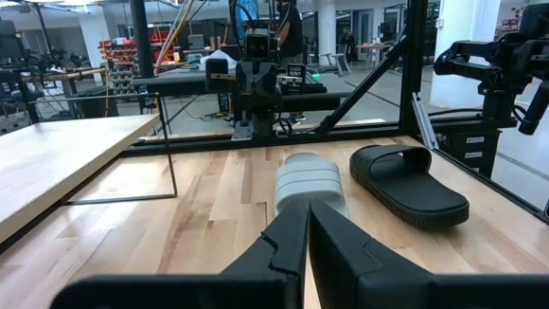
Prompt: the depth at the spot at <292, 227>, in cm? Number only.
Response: 7.9

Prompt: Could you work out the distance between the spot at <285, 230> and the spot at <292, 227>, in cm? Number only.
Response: 0.3

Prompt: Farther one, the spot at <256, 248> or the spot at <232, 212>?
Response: spot at <232, 212>

